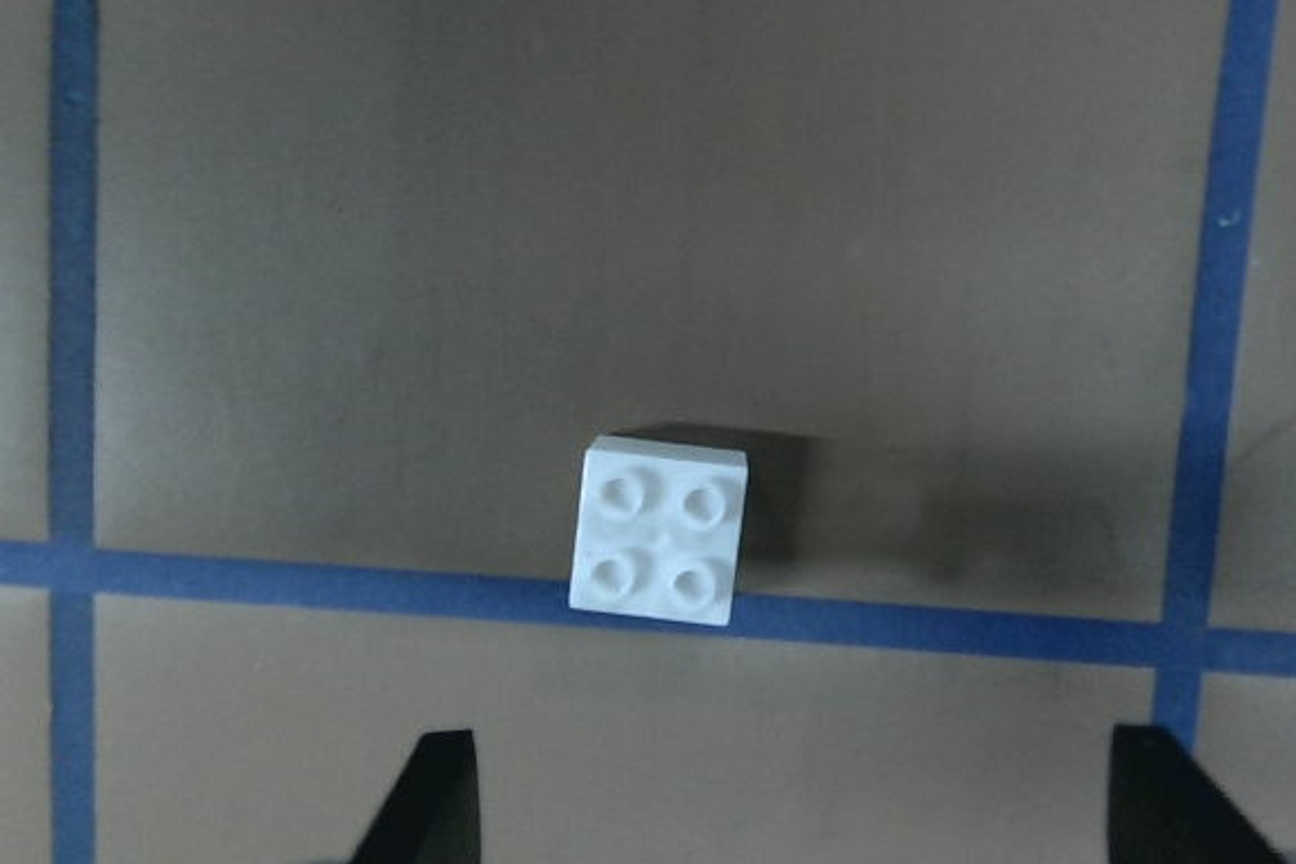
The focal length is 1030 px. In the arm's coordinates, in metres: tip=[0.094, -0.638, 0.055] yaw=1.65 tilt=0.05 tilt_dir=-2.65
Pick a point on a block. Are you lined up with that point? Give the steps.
Block: pixel (660, 504)
Spot straight below the gripper: (784, 622)
Offset right in the picture ~ -0.025 m
Offset up in the picture ~ 0.029 m
Picture right, in the arm's axes = (cos(yaw), sin(yaw)) = (cos(1.65), sin(1.65)) = (-0.079, 0.997)
Picture up, in the arm's axes = (-sin(yaw), cos(yaw)) = (-0.997, -0.079)
Move = offset right * picture right + offset up * picture up = -0.025 * (-0.079, 0.997) + 0.029 * (-0.997, -0.079) = (-0.027, -0.027) m
Goal = tip + move = (0.094, -0.638) + (-0.027, -0.027) = (0.067, -0.665) m
Length of the move = sqrt((-0.027)**2 + (-0.027)**2) = 0.038 m
Lined up (within 0.02 m)? 0.038 >= 0.02, so no
